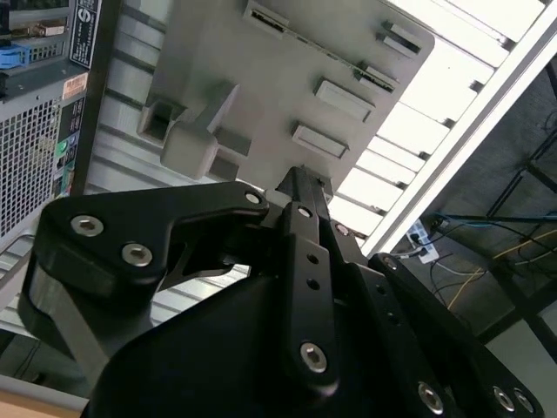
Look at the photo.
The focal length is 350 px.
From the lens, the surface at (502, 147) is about 1.21 m away.
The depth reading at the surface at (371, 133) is 0.34 m.
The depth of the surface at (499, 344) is 1.61 m.
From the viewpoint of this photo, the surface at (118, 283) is 0.07 m away.
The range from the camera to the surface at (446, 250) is 1.41 m.
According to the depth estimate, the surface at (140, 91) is 0.34 m from the camera.
